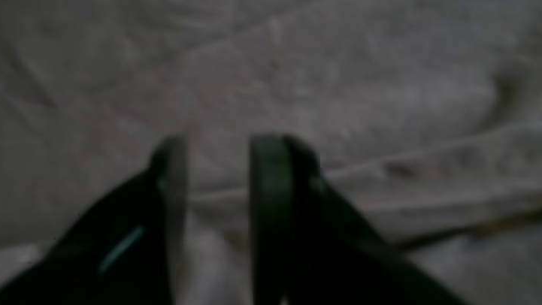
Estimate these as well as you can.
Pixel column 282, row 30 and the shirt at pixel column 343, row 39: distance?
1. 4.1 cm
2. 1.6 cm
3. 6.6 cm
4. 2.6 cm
4.
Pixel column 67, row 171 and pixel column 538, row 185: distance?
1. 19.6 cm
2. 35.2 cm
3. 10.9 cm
1.
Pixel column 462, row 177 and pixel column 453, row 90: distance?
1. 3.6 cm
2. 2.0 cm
1.
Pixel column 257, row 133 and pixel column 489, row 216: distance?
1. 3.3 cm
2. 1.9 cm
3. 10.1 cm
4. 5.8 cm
3.
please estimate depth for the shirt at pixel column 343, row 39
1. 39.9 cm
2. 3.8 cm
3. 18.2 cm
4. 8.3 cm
3.
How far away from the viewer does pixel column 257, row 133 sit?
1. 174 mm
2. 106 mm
1.
